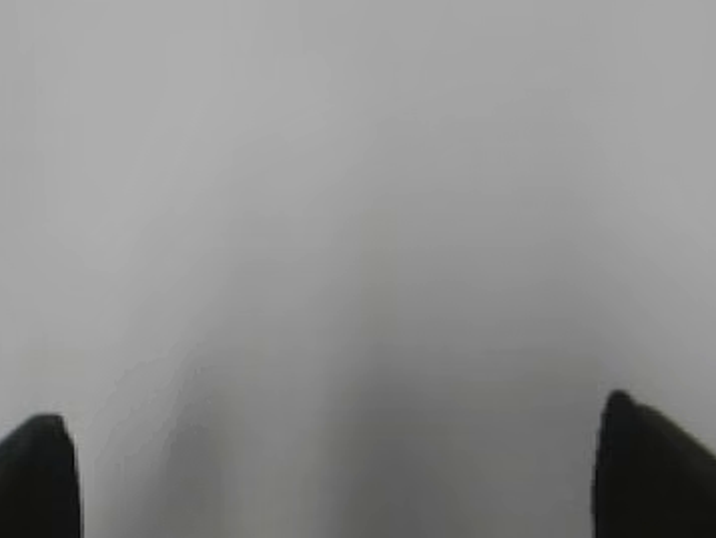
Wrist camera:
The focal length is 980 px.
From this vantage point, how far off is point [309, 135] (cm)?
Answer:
~21.2 centimetres.
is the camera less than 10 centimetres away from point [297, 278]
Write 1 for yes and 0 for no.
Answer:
0
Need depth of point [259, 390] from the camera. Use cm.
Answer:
~18.1 centimetres.
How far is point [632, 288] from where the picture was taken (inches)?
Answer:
~7.5 inches.
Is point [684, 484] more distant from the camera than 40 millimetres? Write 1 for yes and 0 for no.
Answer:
1
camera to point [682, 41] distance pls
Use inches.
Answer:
~8.9 inches.
